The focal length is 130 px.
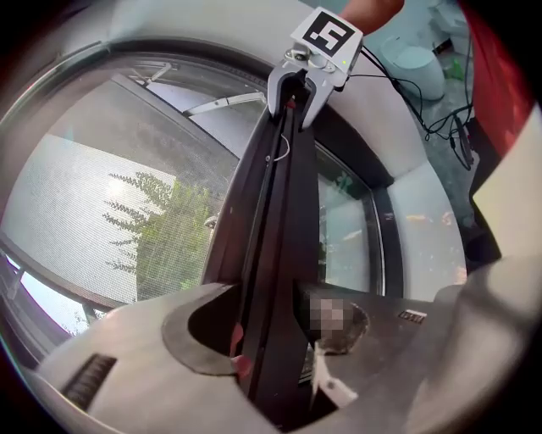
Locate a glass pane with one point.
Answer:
[347,228]

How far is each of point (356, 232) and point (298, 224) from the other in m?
0.666

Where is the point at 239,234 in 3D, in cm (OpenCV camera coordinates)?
(-2.7, 1.5, 11.1)

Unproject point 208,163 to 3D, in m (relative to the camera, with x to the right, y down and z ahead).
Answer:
(-0.247, -0.222, 0.470)

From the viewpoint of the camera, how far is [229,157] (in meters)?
0.543

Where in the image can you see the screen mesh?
(76, 212)

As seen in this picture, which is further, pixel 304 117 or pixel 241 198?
pixel 304 117

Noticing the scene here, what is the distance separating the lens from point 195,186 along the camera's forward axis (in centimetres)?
42.1

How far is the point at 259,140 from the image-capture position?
14.7 cm

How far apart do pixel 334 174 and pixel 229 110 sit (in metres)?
0.528

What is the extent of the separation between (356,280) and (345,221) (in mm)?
313

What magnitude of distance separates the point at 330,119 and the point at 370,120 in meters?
0.159

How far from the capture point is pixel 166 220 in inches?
13.20

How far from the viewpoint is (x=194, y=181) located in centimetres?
42.0

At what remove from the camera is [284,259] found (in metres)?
0.118

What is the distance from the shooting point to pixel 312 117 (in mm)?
177

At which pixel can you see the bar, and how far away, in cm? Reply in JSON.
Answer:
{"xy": [275, 237], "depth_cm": 11.9}

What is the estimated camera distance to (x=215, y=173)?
487 millimetres

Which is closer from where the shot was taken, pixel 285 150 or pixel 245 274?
pixel 245 274

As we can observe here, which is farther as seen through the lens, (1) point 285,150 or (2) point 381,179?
(2) point 381,179
